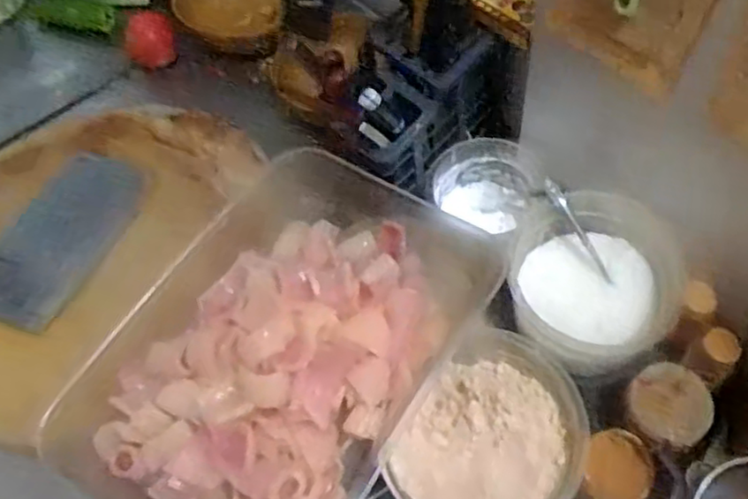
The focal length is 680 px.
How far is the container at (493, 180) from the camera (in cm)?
81.8
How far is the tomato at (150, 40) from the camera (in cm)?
97.0
